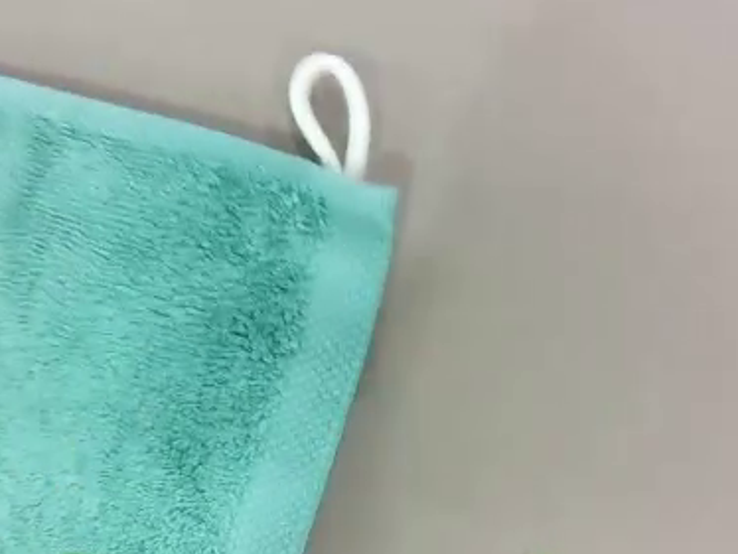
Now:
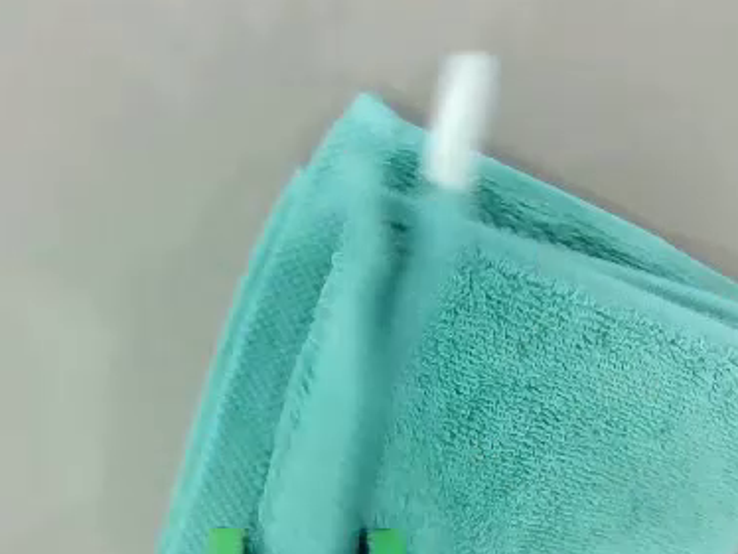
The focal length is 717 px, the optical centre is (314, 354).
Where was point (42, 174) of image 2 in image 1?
out of view
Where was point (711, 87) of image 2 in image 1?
out of view
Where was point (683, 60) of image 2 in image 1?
out of view
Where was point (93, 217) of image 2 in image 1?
out of view
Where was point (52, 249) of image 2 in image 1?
out of view
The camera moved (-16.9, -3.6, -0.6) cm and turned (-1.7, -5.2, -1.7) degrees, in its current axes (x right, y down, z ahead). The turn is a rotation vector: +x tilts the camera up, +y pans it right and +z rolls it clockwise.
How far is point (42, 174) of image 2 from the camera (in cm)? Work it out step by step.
In image 1: out of view, so can't triangulate
Estimated depth ≈ 20.0 cm
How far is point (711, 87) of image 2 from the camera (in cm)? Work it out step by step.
In image 1: out of view, so can't triangulate
Estimated depth ≈ 17.6 cm
